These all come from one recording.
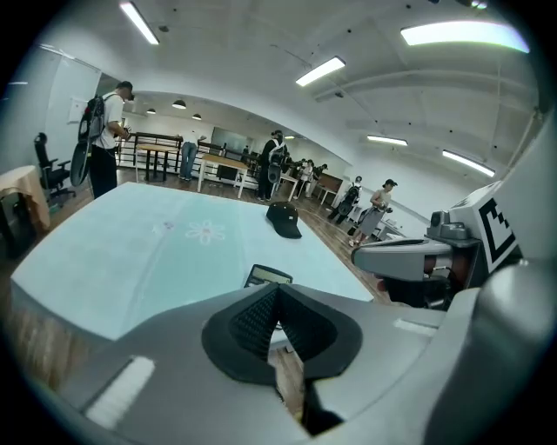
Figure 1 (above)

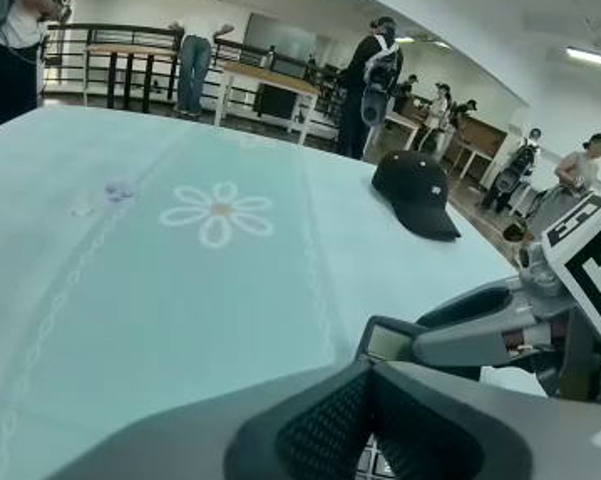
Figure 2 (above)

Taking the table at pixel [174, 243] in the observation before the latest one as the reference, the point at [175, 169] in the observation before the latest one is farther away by 255 centimeters.
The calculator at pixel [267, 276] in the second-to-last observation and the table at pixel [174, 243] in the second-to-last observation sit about 31 centimeters from each other.
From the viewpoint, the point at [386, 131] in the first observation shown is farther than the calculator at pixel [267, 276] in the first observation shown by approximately 248 centimeters.
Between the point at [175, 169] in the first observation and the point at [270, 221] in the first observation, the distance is 373 centimeters.
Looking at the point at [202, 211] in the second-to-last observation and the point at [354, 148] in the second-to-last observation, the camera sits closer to the point at [202, 211] in the second-to-last observation.
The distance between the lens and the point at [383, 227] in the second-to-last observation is 368 centimeters.
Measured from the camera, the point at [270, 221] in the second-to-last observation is 71 centimeters away.
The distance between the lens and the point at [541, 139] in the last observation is 312 centimeters.
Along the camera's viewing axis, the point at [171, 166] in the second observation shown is 42 centimeters out.
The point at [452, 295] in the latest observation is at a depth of 31 centimeters.
